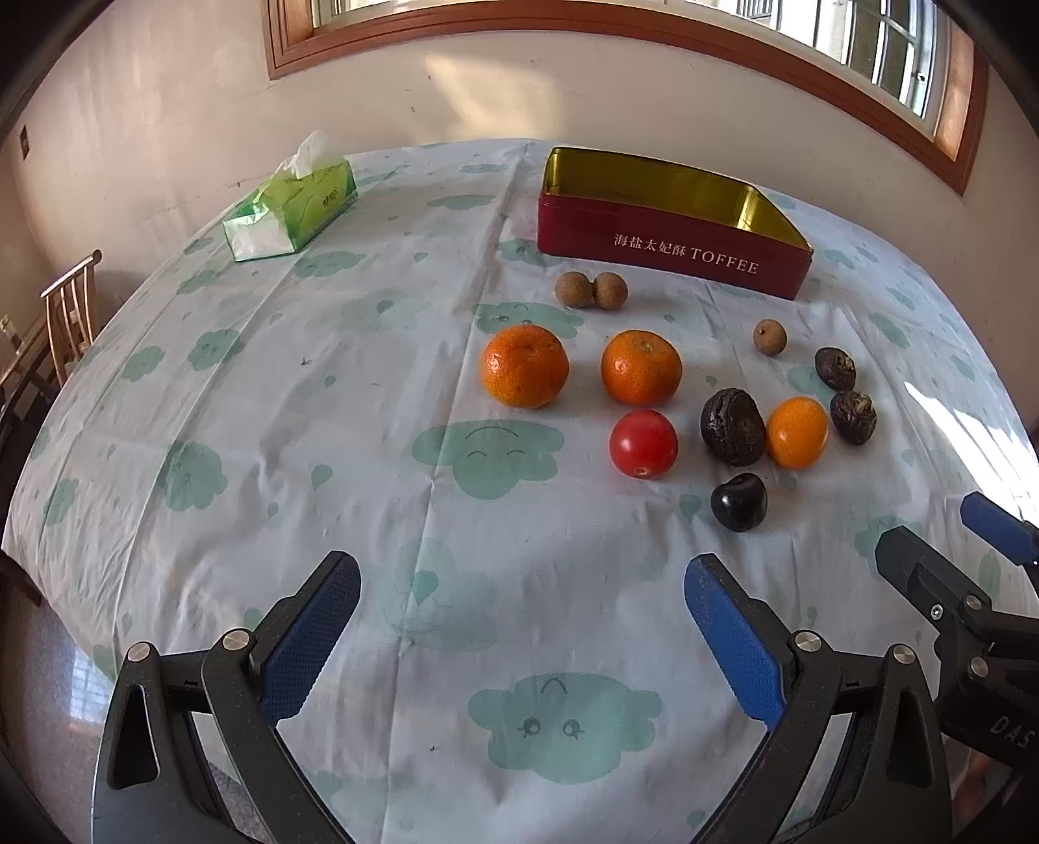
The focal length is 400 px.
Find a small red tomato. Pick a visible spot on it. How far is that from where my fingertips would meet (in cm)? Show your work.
Where the fingertips would meet: pixel (521, 543), depth ≈ 13.1 cm
Small red tomato: pixel (643, 441), depth ≈ 16.2 cm
Forward = object depth - fingertip depth = 16.2 - 13.1 = 3.1 cm
Right of the fingertips ≈ 5.1 cm
Down from the fingertips ≈ -3.4 cm
Straight-line distance = √(forward² + right² + down²) = √(3.1² + 5.1² + (-3.4)²) = 6.9 cm
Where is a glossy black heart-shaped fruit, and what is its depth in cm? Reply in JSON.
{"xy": [741, 499], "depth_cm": 15.0}
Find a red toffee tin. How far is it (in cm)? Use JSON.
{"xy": [604, 206], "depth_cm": 24.8}
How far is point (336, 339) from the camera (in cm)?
23.1
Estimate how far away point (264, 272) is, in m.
0.293
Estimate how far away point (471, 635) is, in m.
0.137
